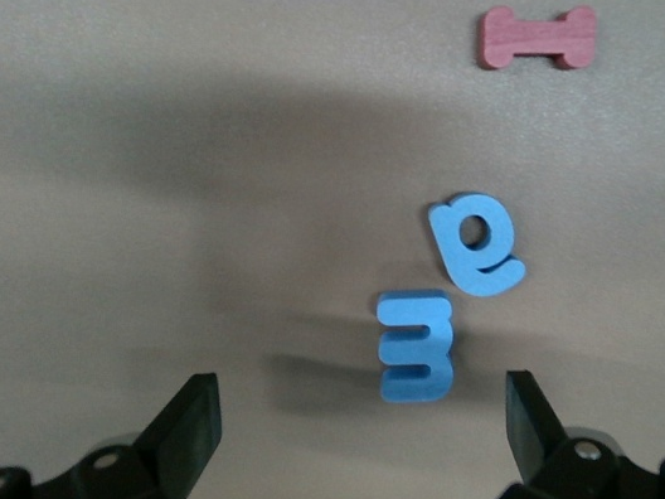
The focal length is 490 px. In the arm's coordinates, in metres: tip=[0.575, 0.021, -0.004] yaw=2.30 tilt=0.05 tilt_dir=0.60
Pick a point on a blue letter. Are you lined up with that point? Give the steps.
Blue letter: at (484, 270)
Going straight down, the gripper lands at: (364, 376)
Offset right in the image ~ 0.040 m
Offset up in the image ~ 0.038 m
Image right, in the arm's axes = (cos(yaw), sin(yaw)) = (cos(2.30), sin(2.30)) = (-0.666, 0.746)
Image up, in the arm's axes = (-sin(yaw), cos(yaw)) = (-0.746, -0.666)
Move = offset right * image right + offset up * image up = 0.040 * (-0.666, 0.746) + 0.038 * (-0.746, -0.666) = (-0.055, 0.005) m
New position = tip + move = (0.575, 0.021) + (-0.055, 0.005) = (0.520, 0.026) m
Distance to move = sqrt((-0.055)**2 + 0.005**2) = 0.055 m
Lined up (within 0.02 m)? 0.055 >= 0.02, so no
